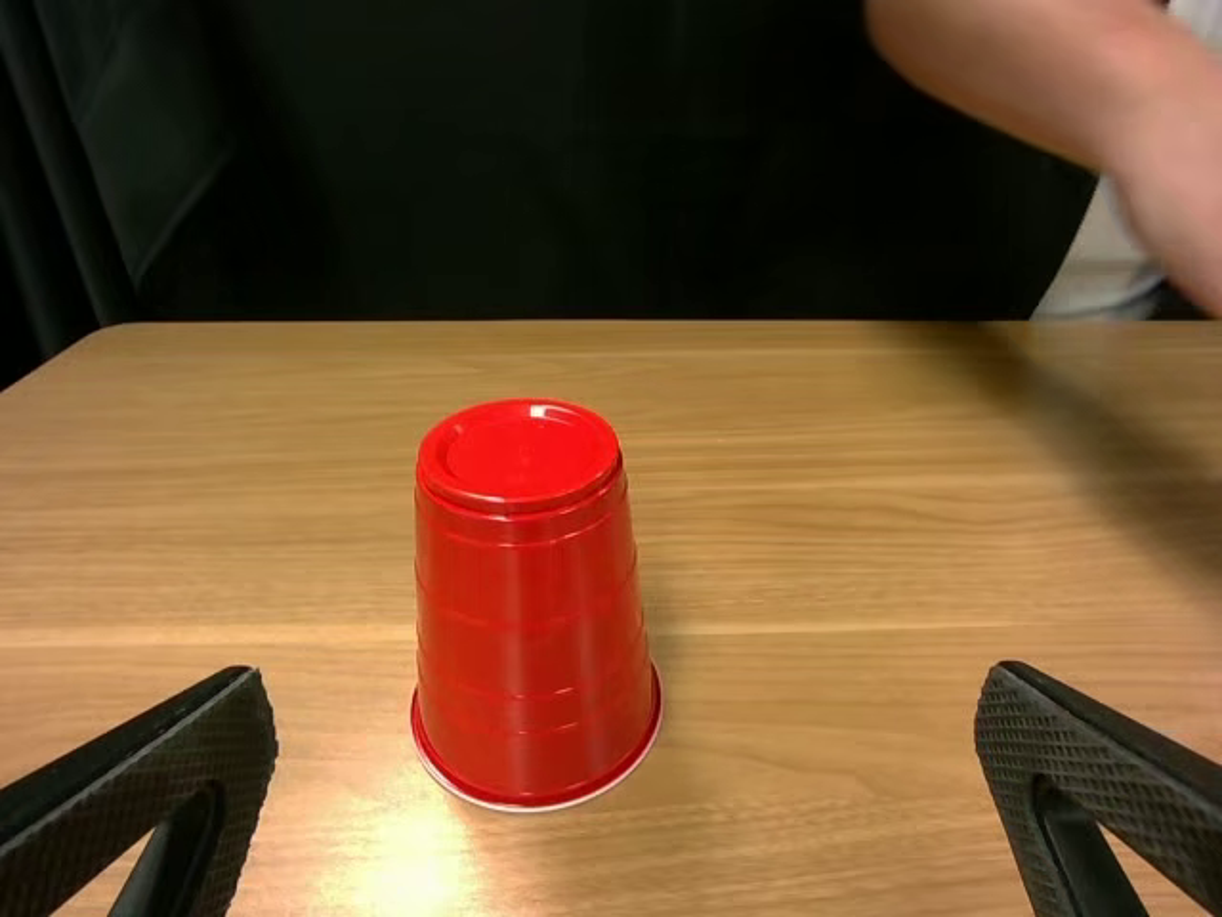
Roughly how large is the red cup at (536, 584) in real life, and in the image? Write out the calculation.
Real size ≈ 13.5 cm
Edges: (536, 400), (536, 809)
Size in pixels = 809 - 400 = 409 px
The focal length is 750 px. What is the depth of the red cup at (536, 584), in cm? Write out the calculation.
Depth = focal length * real size / size in pixels = 750 * 13.5 / 409 = 24.8 cm
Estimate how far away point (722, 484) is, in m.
0.412
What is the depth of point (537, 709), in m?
0.229
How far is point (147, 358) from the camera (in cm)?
54.5
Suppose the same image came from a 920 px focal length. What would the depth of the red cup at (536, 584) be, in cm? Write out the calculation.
Depth = focal length * real size / size in pixels = 920 * 13.5 / 409 = 30.4 cm
